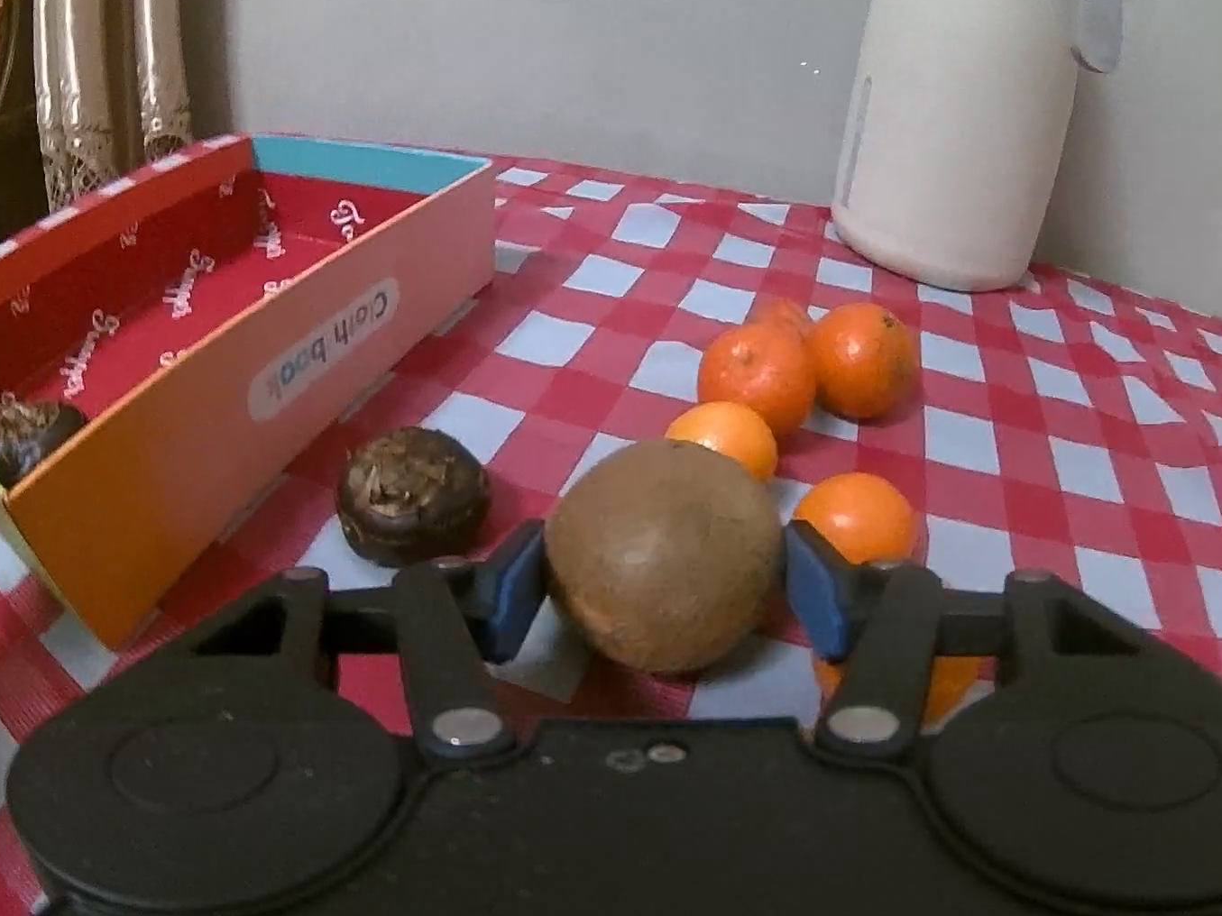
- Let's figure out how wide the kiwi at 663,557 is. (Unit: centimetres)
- Approx. 4.5 cm.
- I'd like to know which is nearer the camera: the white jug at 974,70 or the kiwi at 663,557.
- The kiwi.
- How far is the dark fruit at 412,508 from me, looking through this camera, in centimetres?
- Approx. 15.7 cm.
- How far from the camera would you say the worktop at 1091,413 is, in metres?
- Approx. 0.255 m.
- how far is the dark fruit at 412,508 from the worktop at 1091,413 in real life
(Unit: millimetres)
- Approx. 270 mm.
